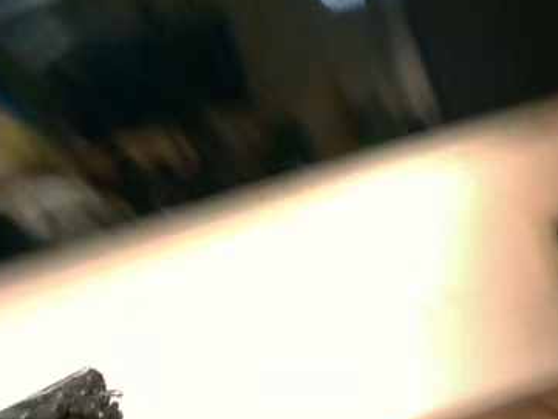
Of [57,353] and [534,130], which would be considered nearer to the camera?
[534,130]

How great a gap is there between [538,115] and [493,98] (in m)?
0.068

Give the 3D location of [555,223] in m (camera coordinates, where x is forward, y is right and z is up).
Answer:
(0.665, 0.394, -0.020)

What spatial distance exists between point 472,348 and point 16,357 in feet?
2.050

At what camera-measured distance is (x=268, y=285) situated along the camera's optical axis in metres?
0.686

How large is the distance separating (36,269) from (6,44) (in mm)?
285

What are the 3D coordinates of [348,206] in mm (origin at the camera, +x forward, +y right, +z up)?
(663, 94, 4)

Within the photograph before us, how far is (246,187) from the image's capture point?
688mm

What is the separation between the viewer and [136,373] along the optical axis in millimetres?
712

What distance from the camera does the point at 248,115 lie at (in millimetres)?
673

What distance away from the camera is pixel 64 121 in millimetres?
679

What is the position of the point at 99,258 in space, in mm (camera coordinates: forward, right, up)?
(687, -227, -64)

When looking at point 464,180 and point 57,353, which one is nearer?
point 464,180

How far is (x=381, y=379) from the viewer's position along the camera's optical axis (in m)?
0.719

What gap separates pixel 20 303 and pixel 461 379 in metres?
0.615

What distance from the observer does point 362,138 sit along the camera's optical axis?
67.6 centimetres

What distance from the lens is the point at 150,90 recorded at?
0.671 m

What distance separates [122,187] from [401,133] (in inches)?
14.79

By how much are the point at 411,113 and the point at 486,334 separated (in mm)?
342

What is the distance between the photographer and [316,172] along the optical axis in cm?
68.5
